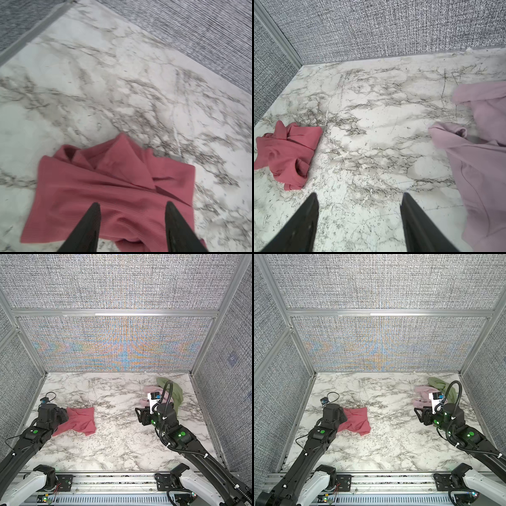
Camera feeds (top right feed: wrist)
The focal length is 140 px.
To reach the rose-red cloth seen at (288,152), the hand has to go left.
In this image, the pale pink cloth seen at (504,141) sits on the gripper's right.
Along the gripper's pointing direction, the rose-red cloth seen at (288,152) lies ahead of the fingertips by 254 mm.
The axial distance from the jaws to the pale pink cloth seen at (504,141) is 124 mm.
